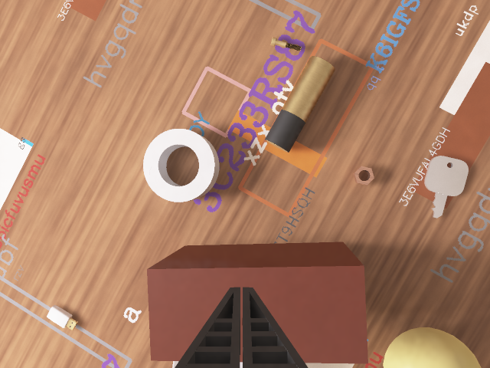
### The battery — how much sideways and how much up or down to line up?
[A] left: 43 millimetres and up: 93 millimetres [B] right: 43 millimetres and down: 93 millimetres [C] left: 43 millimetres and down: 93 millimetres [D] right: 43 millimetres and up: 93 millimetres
D

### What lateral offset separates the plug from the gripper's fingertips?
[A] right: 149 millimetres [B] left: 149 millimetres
B

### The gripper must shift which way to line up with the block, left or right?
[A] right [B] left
A

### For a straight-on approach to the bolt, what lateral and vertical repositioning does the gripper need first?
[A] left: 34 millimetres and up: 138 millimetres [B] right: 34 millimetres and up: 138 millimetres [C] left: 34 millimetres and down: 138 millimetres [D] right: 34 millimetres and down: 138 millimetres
B

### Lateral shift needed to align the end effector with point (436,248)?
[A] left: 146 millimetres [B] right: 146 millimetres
B

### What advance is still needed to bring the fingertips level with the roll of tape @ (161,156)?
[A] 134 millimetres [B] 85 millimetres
A

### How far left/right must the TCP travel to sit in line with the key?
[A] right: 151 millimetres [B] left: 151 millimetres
A

